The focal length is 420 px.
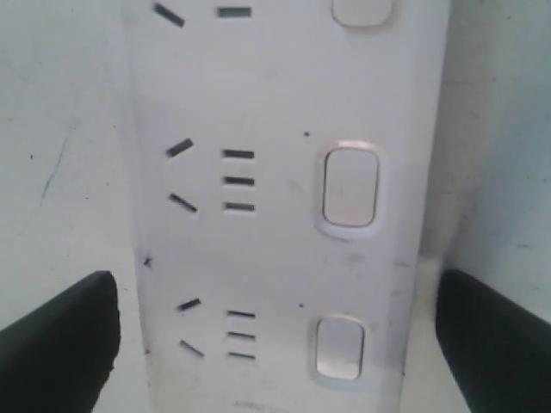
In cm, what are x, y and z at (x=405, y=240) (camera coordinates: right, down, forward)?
(2.6, 1.0, 8.3)

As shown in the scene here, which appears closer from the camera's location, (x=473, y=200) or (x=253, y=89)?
(x=253, y=89)

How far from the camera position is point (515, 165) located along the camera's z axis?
0.10 m

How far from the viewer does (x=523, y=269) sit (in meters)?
0.10

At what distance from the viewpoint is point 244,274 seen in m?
0.09

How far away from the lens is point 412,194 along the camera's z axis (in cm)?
7.9

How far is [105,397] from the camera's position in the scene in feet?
0.51

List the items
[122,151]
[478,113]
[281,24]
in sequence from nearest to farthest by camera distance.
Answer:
[281,24], [478,113], [122,151]

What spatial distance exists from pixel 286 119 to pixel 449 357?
0.259ft

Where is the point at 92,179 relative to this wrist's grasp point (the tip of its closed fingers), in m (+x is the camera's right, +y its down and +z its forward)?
(-0.056, -0.034, 0.008)

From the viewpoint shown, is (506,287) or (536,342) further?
(506,287)

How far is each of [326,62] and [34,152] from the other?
0.10 m

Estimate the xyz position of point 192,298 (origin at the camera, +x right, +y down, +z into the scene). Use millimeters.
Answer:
(-19, 26, 99)

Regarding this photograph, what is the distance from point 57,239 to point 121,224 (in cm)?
2.5

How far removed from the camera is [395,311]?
8.8cm

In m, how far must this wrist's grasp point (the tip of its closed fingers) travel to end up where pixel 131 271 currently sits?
0.05

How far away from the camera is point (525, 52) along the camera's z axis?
9.1 centimetres

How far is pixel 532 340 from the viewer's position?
0.268ft

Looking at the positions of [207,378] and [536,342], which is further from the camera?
[207,378]

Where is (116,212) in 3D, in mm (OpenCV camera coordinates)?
(-48, 8, 130)

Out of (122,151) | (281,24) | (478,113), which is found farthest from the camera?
(122,151)

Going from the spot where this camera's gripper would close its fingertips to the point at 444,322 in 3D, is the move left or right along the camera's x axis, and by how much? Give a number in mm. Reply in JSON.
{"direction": "right", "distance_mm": 44}

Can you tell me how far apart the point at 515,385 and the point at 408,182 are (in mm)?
47

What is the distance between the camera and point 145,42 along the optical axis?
81 millimetres

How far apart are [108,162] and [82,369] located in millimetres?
56

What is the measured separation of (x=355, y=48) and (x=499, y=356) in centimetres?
7.1
